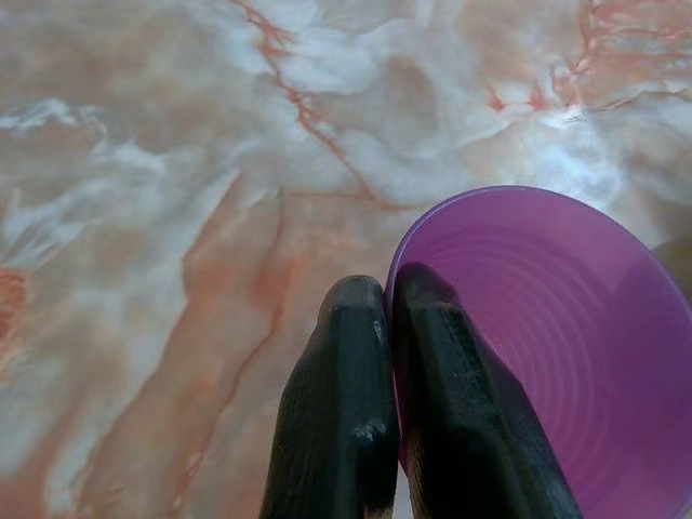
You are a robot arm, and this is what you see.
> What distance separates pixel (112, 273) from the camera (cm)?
18.1 cm.
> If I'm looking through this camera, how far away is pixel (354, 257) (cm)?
18.4 cm.
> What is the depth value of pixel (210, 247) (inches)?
The camera is 7.3 in from pixel (210, 247).
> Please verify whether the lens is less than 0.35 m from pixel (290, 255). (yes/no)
yes
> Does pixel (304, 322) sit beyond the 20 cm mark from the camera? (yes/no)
no
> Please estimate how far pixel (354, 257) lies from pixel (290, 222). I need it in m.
They're about 0.033 m apart.
